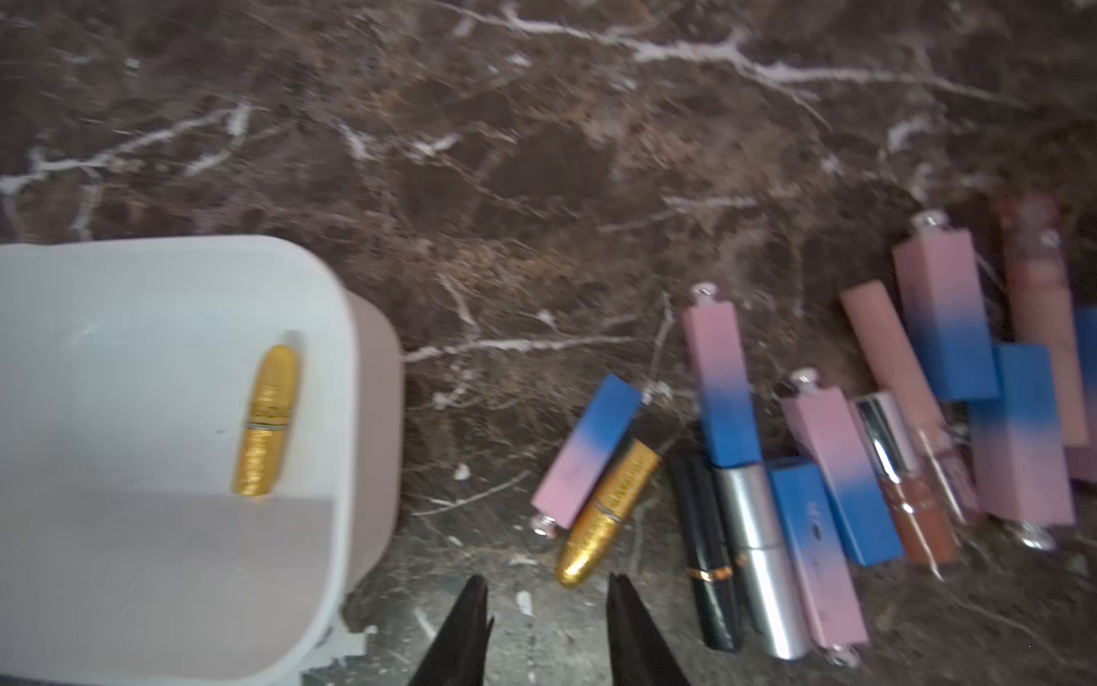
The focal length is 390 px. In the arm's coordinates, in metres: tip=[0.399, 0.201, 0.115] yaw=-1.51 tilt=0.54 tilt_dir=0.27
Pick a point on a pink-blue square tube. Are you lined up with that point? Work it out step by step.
Pink-blue square tube: at (584, 453)
Where the gripper would land: (569, 472)
Error right in the image ≈ 0.008 m
Error up in the image ≈ 0.009 m
Image right, in the arm's axes = (cos(yaw), sin(yaw)) = (cos(-1.51), sin(-1.51)) = (0.061, -0.998)
Image up, in the arm's axes = (-sin(yaw), cos(yaw)) = (0.998, 0.061)
Move = error right × image right + error up × image up = 0.008 × (0.061, -0.998) + 0.009 × (0.998, 0.061) = (0.009, -0.007) m
Goal = tip + move = (0.399, 0.201) + (0.009, -0.007) = (0.408, 0.194) m
Distance to move = √(0.009² + (-0.007)²) = 0.011 m
Lined up (within 0.02 m)? 0.011 < 0.02, so yes
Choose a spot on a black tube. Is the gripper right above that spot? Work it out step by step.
Black tube: at (709, 558)
Where the gripper would land: (569, 472)
Error right in the image ≈ 0.063 m
Error up in the image ≈ -0.033 m
Image right, in the arm's axes = (cos(yaw), sin(yaw)) = (cos(-1.51), sin(-1.51)) = (0.061, -0.998)
Image up, in the arm's axes = (-sin(yaw), cos(yaw)) = (0.998, 0.061)
Move = error right × image right + error up × image up = 0.063 × (0.061, -0.998) + (-0.033) × (0.998, 0.061) = (-0.029, -0.065) m
Goal = tip + move = (0.399, 0.201) + (-0.029, -0.065) = (0.370, 0.136) m
Distance to move = √((-0.029)² + (-0.065)²) = 0.071 m
Lined up (within 0.02 m)? 0.071 ≥ 0.02, so no
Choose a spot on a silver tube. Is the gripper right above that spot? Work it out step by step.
Silver tube: at (755, 547)
Where the gripper would land: (569, 472)
Error right in the image ≈ 0.082 m
Error up in the image ≈ -0.026 m
Image right, in the arm's axes = (cos(yaw), sin(yaw)) = (cos(-1.51), sin(-1.51)) = (0.061, -0.998)
Image up, in the arm's axes = (-sin(yaw), cos(yaw)) = (0.998, 0.061)
Move = error right × image right + error up × image up = 0.082 × (0.061, -0.998) + (-0.026) × (0.998, 0.061) = (-0.021, -0.083) m
Goal = tip + move = (0.399, 0.201) + (-0.021, -0.083) = (0.378, 0.118) m
Distance to move = √((-0.021)² + (-0.083)²) = 0.086 m
Lined up (within 0.02 m)? 0.086 ≥ 0.02, so no
